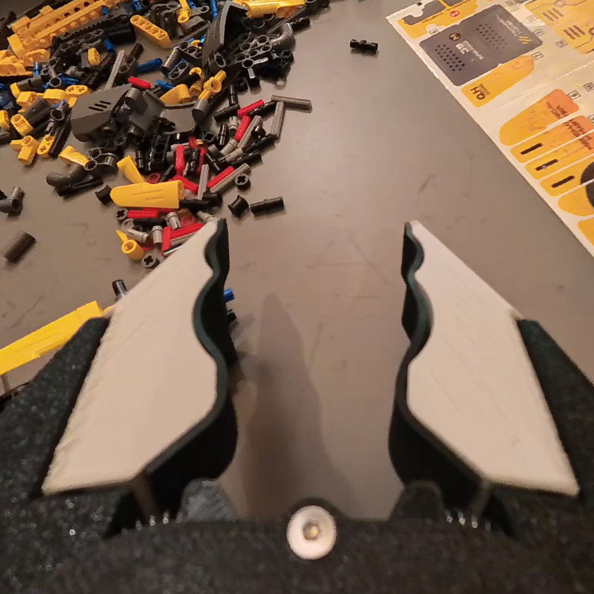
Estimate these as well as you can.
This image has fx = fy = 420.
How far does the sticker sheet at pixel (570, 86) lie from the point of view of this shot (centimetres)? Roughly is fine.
19
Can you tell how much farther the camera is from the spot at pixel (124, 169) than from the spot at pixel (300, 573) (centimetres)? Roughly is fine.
17
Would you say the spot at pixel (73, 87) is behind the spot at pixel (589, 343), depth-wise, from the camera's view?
Yes.
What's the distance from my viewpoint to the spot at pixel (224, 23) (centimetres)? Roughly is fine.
23
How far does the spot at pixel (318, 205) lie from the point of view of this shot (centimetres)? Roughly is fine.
20
